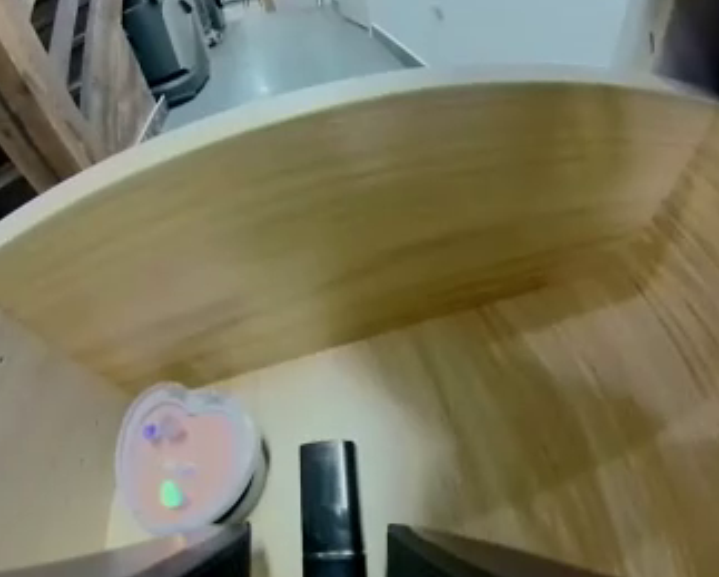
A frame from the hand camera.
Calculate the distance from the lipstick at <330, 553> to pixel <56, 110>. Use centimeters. 103
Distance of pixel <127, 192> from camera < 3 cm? No
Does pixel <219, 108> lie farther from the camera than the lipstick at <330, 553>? Yes
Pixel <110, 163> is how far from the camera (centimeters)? 7
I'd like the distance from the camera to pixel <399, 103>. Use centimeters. 8
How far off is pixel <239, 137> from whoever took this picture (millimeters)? 69
